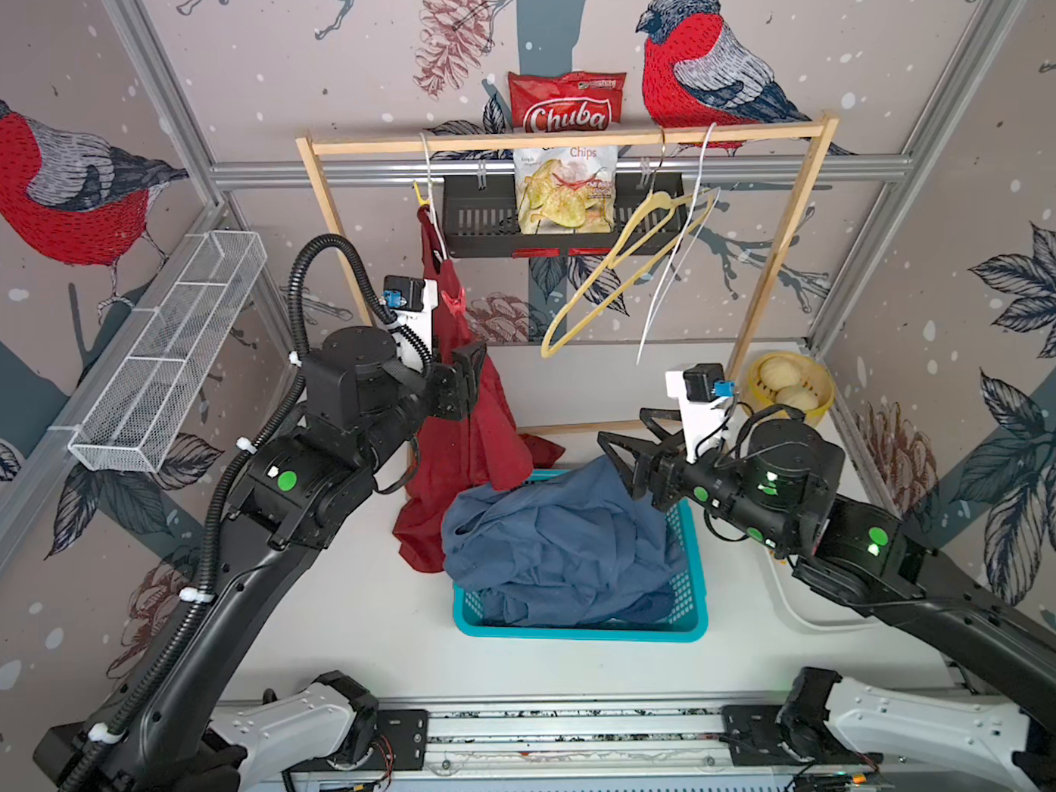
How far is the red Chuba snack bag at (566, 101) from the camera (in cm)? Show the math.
Edge pixels: (510, 101), (621, 101)
Real size ≈ 17.4 cm
Apparent size = 621 − 510 = 111 px
Focal length ≈ 550 px
Depth = focal length × real size ÷ apparent size = 550 × 17.4 ÷ 111 = 86.2 cm
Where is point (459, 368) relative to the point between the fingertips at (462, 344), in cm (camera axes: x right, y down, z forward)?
0.9, 3.1, -9.8
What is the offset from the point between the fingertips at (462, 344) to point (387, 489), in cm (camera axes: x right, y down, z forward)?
-6.1, 14.8, -9.9
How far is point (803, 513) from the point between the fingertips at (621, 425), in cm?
21.7
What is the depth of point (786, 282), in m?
1.188
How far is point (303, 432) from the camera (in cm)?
46.4
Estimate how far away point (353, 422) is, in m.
0.441
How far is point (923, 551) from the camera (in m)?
0.454
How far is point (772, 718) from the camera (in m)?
0.758
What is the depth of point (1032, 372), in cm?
73.6
